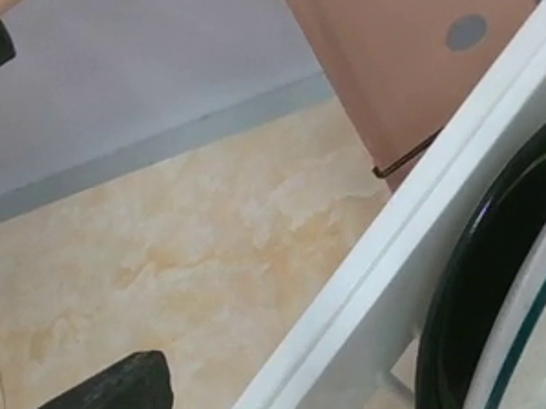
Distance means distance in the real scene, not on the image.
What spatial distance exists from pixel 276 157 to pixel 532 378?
245 millimetres

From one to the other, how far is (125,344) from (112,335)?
0.037 ft

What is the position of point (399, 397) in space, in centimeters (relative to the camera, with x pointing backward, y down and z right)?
(-26.7, 6.7, 4.4)

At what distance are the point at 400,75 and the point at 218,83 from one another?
6.21 inches

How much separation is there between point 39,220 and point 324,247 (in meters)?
0.190

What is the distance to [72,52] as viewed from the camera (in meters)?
0.455

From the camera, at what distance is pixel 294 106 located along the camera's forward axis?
463 mm

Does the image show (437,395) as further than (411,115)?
No

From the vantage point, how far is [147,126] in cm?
50.1

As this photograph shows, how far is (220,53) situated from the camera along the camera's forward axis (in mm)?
462

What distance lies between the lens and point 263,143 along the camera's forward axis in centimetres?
46.0

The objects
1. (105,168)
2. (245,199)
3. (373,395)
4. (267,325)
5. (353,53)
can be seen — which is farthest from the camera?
(105,168)

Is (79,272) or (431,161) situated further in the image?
(79,272)

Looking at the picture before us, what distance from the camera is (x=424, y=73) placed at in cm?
35.1

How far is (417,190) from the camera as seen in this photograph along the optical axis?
0.240m

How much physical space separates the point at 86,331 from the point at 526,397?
283 millimetres

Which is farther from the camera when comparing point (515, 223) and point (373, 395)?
point (373, 395)

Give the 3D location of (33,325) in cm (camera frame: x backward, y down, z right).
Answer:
(-46.9, 7.1, -13.6)

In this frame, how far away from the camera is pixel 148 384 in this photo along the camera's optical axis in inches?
5.47

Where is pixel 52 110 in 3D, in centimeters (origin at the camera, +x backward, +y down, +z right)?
(-48.8, -5.4, -12.7)

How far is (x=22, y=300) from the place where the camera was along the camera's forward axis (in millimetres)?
480

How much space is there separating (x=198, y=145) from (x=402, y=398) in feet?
0.821

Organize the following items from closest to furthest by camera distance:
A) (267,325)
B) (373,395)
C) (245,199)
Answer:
(373,395) < (267,325) < (245,199)
